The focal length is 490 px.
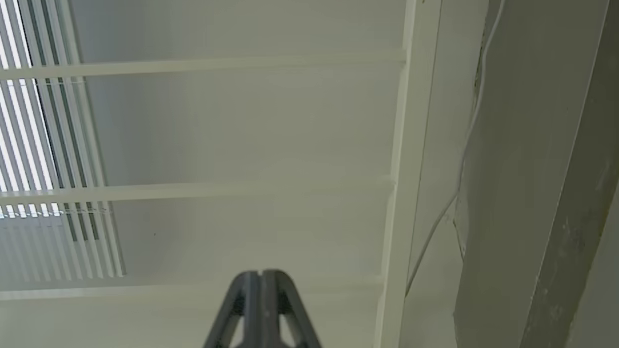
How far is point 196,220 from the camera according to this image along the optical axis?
1.012 metres

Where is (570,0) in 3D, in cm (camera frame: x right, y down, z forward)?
(31.4, -20.8, 66.2)

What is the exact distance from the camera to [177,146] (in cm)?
97.6

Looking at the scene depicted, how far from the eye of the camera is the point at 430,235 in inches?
41.65

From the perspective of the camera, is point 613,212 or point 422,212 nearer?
point 613,212

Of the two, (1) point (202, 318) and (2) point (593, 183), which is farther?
(1) point (202, 318)

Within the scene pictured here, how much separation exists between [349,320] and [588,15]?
2.131 feet

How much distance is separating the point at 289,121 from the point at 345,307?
1.302 feet

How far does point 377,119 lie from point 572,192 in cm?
41.2

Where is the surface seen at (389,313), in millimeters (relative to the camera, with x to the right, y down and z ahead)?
(144, 250, 878)

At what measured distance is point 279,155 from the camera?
3.313 ft

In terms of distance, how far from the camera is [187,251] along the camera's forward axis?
3.383ft

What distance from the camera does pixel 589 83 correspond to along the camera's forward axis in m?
0.627

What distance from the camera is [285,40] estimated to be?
3.090 feet

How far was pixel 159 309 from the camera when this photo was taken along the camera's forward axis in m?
0.999

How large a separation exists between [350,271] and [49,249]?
0.663 meters

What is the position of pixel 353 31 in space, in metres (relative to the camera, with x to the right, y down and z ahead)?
(0.077, -0.256, 0.953)

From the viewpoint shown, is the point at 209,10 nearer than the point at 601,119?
No

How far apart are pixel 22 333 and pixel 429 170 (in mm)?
924

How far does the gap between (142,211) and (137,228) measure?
0.137ft

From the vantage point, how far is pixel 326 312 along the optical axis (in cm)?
100.5
